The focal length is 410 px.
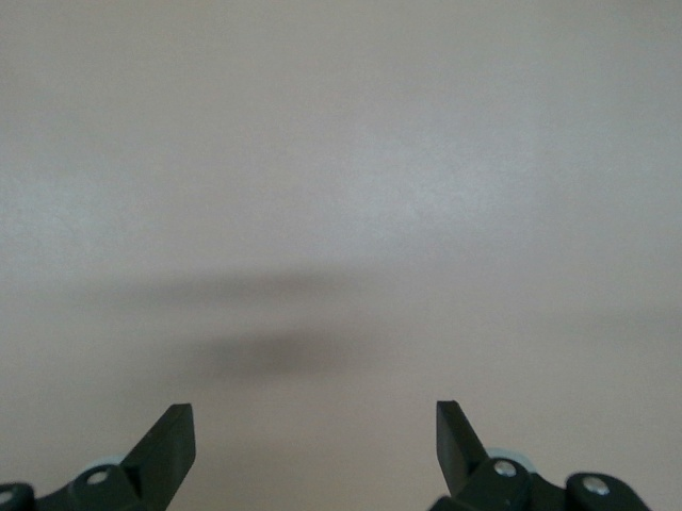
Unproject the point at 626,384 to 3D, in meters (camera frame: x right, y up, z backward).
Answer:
(0.313, -0.142, -0.453)

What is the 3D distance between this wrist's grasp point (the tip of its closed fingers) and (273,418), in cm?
33.7

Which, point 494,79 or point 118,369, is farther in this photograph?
point 118,369

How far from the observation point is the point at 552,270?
447 millimetres

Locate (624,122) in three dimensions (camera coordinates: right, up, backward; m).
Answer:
(0.298, 0.143, -0.433)

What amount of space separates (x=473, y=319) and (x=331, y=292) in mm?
159

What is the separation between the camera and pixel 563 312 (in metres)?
0.450

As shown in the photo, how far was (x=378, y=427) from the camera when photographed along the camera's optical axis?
18.33 inches

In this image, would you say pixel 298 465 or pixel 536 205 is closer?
pixel 536 205

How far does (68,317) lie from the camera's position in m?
0.468

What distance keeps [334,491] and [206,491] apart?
5.88 inches

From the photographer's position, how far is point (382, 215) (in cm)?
44.9

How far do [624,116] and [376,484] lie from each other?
488 millimetres

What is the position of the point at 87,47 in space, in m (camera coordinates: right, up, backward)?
(-0.279, 0.229, -0.446)

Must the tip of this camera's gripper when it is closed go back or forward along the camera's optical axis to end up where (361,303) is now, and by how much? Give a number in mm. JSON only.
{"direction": "forward", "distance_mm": 293}

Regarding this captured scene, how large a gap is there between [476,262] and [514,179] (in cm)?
9.7

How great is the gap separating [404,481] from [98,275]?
42.0 cm

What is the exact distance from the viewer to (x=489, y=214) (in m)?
0.445

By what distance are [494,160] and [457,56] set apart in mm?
116

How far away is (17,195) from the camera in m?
0.460

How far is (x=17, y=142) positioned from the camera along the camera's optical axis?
0.456 m

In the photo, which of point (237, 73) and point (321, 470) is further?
point (321, 470)

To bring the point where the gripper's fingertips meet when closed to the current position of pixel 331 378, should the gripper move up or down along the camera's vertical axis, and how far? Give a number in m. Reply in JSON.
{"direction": "down", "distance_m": 0.077}

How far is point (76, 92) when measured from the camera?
450 mm

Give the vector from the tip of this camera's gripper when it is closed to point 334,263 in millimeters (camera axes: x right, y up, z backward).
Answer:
(0, 53, -291)
